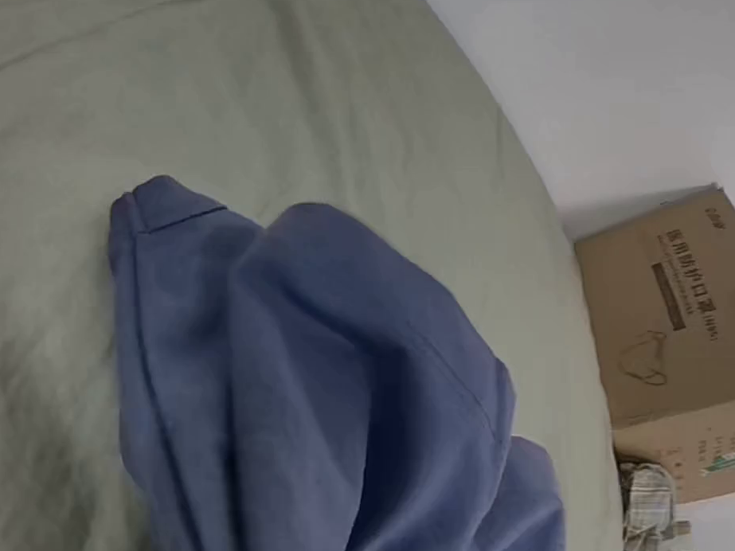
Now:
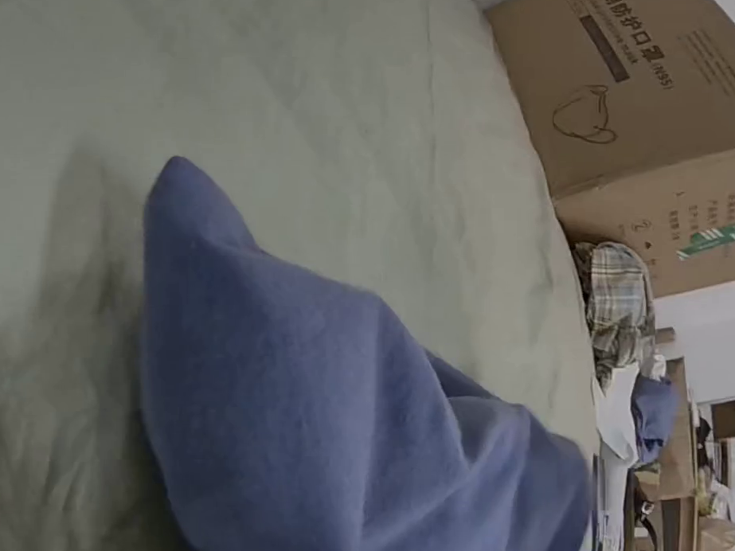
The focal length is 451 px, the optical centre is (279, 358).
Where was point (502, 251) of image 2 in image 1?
[586, 495]
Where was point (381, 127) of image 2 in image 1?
[552, 433]
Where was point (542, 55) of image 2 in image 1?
[617, 297]
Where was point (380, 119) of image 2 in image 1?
[552, 427]
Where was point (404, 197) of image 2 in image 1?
[558, 480]
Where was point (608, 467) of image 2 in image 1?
out of view
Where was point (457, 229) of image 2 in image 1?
[572, 490]
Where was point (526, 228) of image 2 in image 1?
[597, 468]
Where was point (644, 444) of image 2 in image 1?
out of view
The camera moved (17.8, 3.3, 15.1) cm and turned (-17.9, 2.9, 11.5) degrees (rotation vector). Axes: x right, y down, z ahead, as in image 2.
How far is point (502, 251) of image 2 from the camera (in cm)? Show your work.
Same point in image 1: (586, 495)
Lens distortion: too large to triangulate
Depth ~ 34.1 cm
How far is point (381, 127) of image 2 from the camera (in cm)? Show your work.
Same point in image 1: (552, 433)
Lens distortion: too large to triangulate
Depth ~ 23.1 cm
